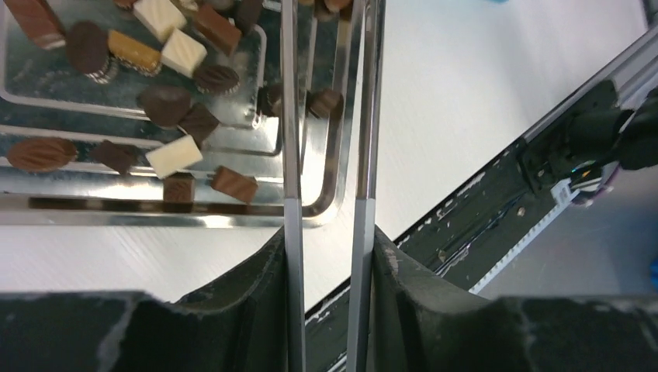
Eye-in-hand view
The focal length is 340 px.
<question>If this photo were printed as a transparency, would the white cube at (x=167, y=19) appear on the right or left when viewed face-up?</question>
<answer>Left.</answer>
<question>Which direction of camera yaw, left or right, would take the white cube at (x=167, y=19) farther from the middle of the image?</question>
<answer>Right.</answer>
